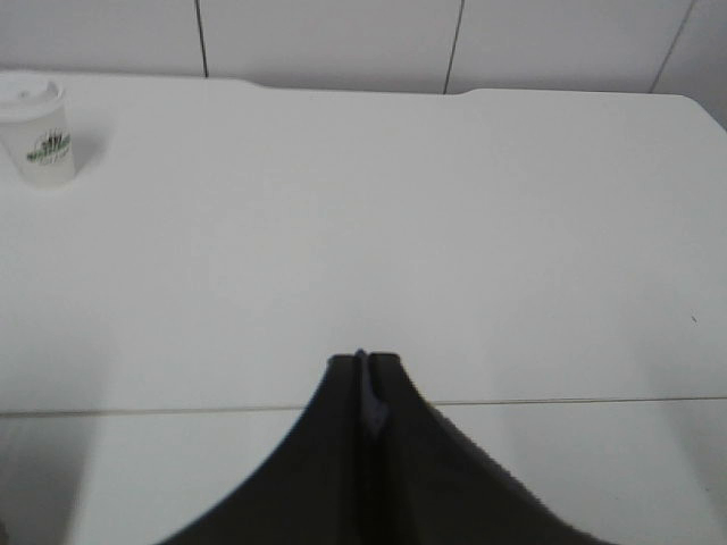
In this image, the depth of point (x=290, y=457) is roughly 7.9cm.
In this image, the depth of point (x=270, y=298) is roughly 59.5cm.
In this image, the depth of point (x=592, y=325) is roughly 61.3cm.
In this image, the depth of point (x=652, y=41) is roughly 98.8cm.
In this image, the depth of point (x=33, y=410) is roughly 48.1cm.
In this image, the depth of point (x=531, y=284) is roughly 64.8cm.
